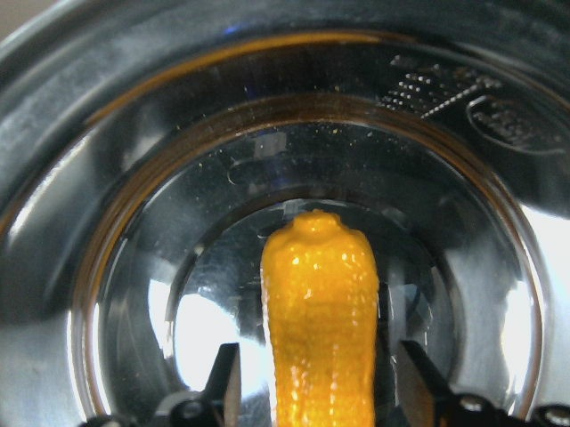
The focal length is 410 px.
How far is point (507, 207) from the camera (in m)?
0.176
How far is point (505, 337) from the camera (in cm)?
18.5
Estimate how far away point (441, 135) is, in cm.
17.4
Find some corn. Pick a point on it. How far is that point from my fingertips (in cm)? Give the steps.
Where the fingertips would meet: at (318, 365), depth ≈ 16.0 cm
Corn: at (319, 279), depth ≈ 14.4 cm
Ahead = object depth - fingertip depth = 14.4 - 16.0 = -1.6 cm
Right of the fingertips ≈ -0.1 cm
Down from the fingertips ≈ -3.6 cm
Total distance = sqrt(ahead^2 + right^2 + down^2) = sqrt((-1.6)^2 + (-0.1)^2 + (-3.6)^2) = 3.9 cm
